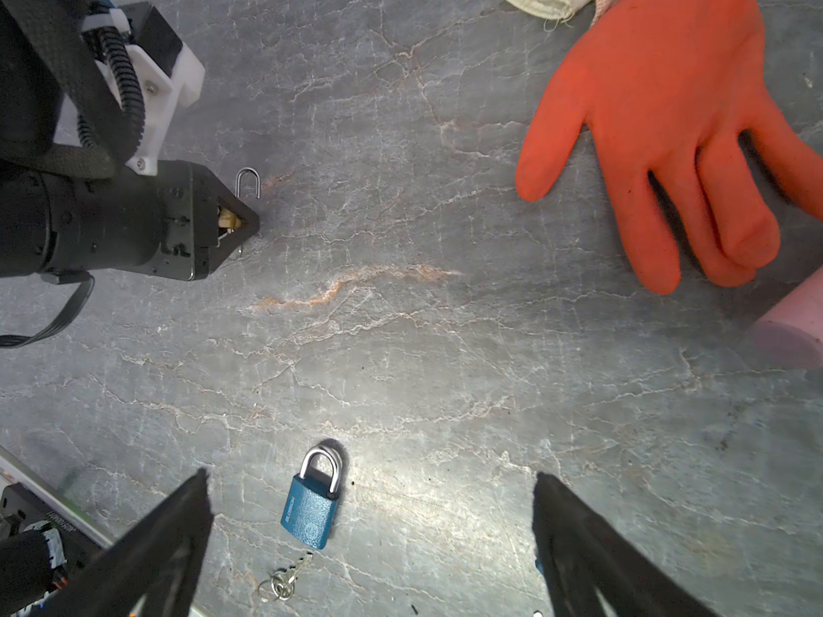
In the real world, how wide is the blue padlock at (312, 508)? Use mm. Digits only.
38
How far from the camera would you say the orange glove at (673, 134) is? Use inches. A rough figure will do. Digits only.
7
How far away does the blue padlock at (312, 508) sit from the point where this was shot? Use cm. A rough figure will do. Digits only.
25
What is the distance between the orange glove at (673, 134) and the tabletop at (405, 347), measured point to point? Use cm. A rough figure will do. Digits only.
19
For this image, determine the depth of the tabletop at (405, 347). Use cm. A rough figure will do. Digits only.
25
